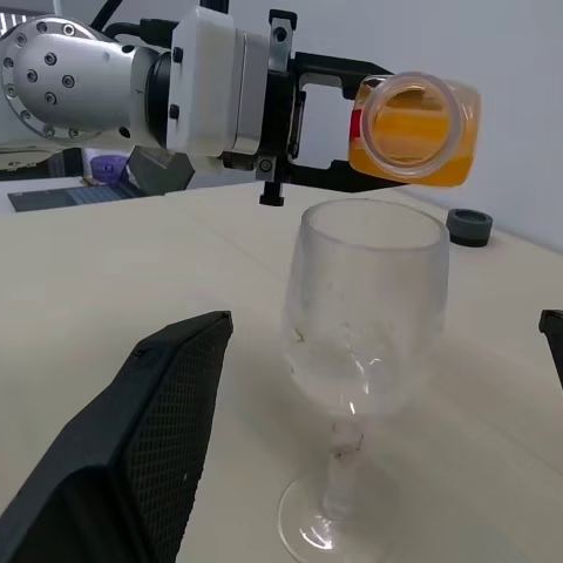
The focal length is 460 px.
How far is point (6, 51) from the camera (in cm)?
22.0
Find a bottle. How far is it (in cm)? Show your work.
Position in the image: (414, 120)
Endpoints: (352, 119), (476, 136)
Span in pixels = √((476 − 352)² + (136 − 119)²) = 125 px
Actual span ≈ 5.2 cm
Distance = focal length × actual span / span in pixels = 460 × 5.2 / 125 = 19.1 cm
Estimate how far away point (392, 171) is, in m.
0.19
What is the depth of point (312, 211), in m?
0.19
